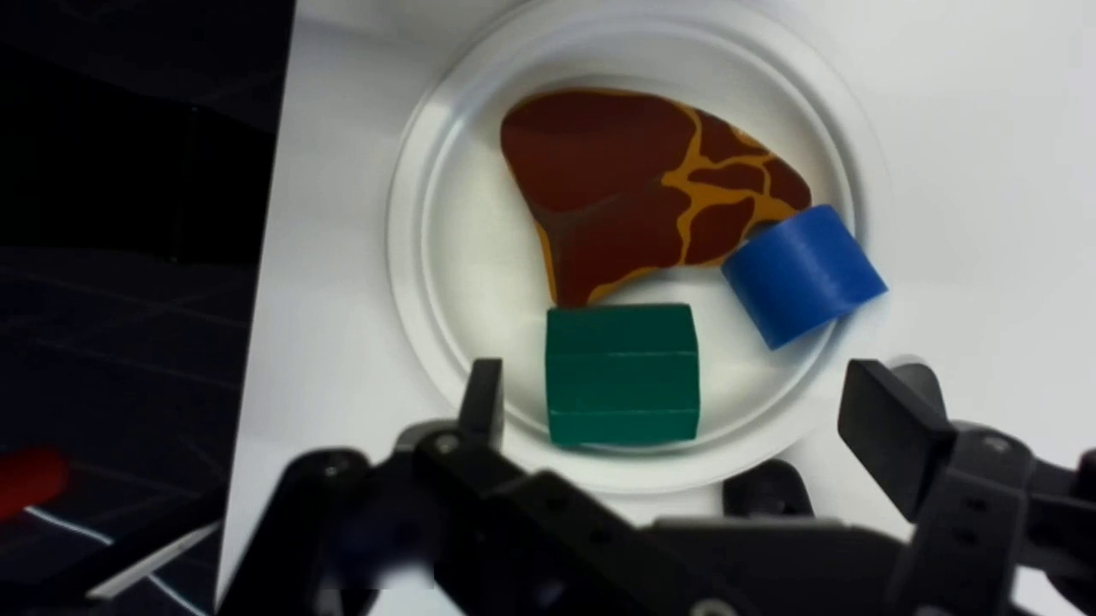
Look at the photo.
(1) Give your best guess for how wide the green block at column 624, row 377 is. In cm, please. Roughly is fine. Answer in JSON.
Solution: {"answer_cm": 4}
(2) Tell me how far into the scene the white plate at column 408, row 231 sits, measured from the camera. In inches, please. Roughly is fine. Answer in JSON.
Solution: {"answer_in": 8}
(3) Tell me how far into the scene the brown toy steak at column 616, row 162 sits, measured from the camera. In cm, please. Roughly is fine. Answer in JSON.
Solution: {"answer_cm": 19}
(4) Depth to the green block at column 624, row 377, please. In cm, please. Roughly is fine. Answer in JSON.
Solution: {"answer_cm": 17}
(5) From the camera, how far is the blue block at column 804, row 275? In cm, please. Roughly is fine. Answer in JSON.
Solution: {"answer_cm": 17}
